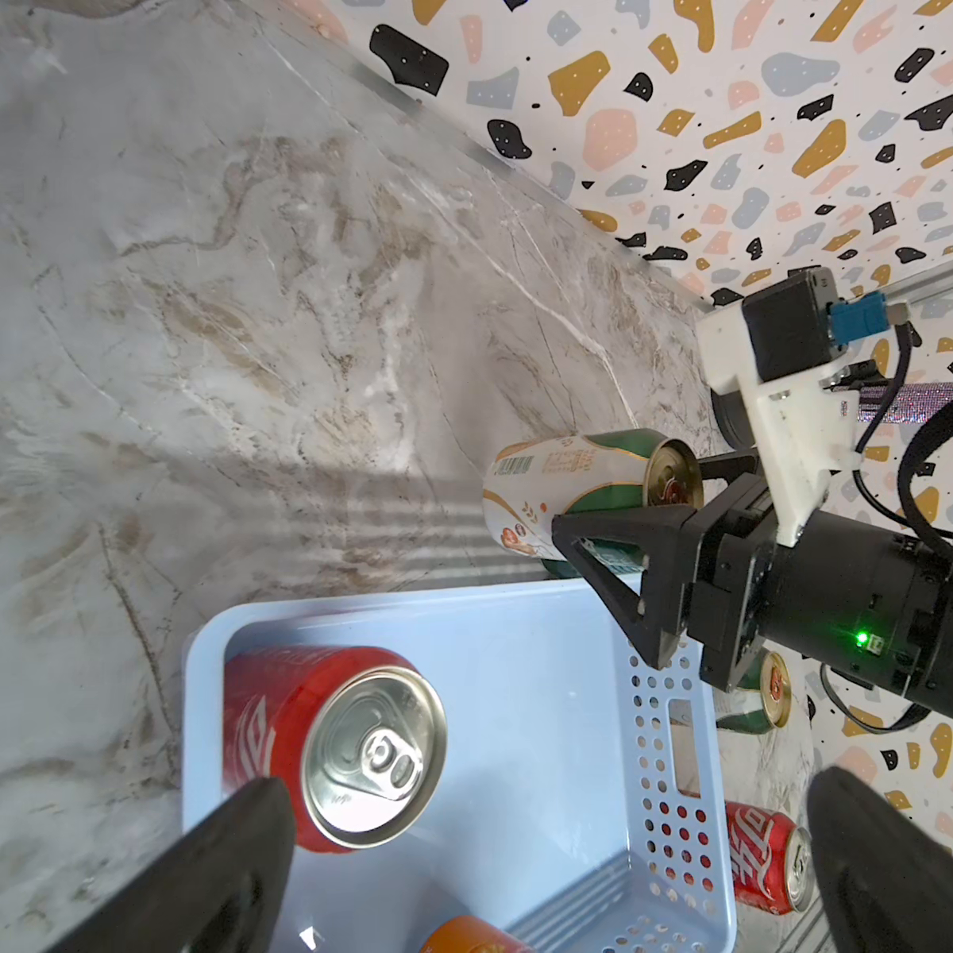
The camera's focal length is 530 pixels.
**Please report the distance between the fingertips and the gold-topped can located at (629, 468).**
16.4 cm

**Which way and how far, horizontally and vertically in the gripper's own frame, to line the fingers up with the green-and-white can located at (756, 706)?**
right by 15.4 cm, down by 22.0 cm

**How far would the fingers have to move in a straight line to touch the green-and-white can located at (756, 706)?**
35.0 cm

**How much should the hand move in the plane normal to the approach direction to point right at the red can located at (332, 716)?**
left by 7.1 cm, down by 5.2 cm

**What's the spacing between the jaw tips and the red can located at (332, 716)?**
10.9 cm

